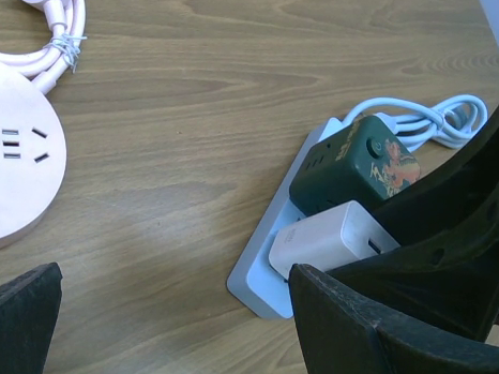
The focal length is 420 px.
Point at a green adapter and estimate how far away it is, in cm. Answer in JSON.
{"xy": [363, 165], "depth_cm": 25.0}
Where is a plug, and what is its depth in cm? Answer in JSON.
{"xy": [339, 236], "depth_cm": 21.5}
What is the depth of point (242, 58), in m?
0.345
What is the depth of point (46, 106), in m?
0.222
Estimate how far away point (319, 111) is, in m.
0.377
